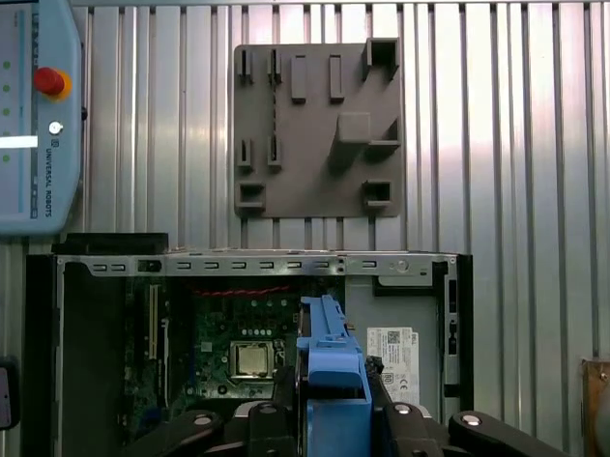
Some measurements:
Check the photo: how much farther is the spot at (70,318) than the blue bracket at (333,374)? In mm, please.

191

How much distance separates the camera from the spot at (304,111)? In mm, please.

473

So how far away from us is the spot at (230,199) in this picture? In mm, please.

476

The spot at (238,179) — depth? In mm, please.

469

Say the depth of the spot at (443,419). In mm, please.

307

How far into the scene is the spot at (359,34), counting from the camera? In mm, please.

489

